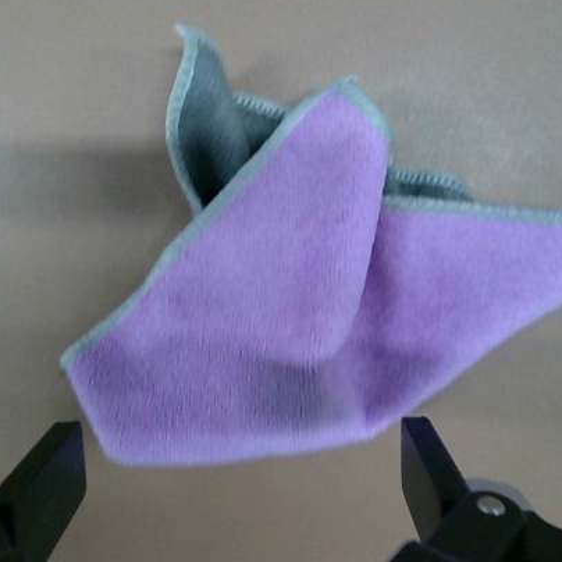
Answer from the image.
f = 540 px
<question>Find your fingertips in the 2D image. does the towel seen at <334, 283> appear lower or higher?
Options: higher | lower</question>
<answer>higher</answer>
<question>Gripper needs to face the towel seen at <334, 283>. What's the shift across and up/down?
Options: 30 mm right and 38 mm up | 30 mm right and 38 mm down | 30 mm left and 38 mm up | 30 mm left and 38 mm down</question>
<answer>30 mm right and 38 mm up</answer>
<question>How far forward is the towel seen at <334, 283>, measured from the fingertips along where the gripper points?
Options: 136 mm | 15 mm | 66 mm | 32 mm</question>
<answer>32 mm</answer>
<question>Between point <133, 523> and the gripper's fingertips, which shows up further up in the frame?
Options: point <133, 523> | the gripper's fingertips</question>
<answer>the gripper's fingertips</answer>
